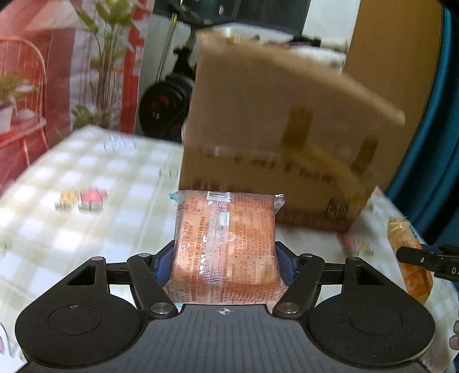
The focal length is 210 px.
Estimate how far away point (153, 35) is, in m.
1.20
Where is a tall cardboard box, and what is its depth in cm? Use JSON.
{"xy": [275, 138], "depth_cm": 23.2}
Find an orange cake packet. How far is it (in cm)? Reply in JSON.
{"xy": [227, 244], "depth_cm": 12.6}
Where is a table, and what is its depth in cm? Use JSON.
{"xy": [86, 229], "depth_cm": 23.3}
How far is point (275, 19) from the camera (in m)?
1.14
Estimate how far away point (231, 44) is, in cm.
17.8
